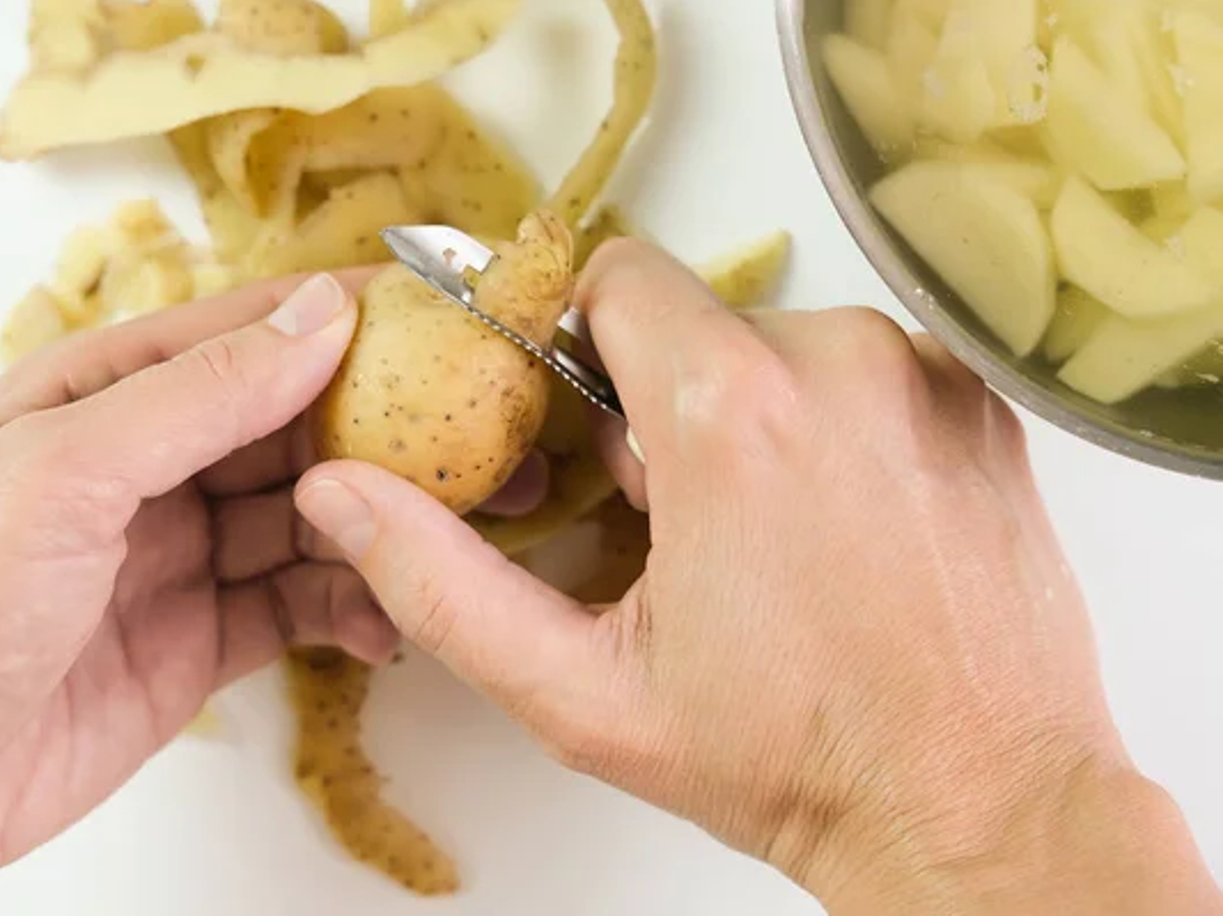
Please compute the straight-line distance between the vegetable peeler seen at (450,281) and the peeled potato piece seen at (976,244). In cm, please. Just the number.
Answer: 11.1
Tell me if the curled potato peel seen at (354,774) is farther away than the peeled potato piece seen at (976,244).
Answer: yes
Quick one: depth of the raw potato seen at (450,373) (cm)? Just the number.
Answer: 43.5
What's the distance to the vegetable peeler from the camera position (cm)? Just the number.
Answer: 44.4
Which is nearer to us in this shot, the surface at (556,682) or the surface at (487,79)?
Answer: surface at (556,682)
